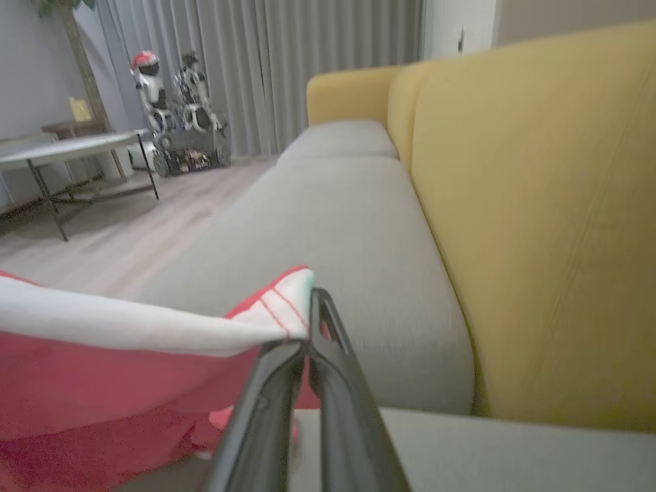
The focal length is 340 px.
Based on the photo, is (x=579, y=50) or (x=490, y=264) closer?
(x=579, y=50)

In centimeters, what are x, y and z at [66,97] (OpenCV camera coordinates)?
(-219.9, -126.1, 273.1)

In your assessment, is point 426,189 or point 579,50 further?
point 426,189

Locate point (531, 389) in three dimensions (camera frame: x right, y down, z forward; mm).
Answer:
(240, 170, 400)

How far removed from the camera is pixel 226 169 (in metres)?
3.062

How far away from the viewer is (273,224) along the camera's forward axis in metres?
0.760

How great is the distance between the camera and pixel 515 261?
15.94 inches

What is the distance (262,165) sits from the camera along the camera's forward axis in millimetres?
3105

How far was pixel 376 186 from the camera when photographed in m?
0.992

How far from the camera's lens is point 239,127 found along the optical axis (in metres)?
3.511

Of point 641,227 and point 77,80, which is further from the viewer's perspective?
point 77,80

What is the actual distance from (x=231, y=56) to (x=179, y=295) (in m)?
3.348

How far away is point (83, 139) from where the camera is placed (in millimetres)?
2099

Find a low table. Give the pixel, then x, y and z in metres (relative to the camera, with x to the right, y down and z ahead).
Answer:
(70,147), at (-1.428, -0.552, 1.788)

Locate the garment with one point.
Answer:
[35,369]

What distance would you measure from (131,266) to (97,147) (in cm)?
82.5

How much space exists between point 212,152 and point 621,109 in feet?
10.537

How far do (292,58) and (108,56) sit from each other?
1780mm

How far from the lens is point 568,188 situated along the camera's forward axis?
1.079 ft
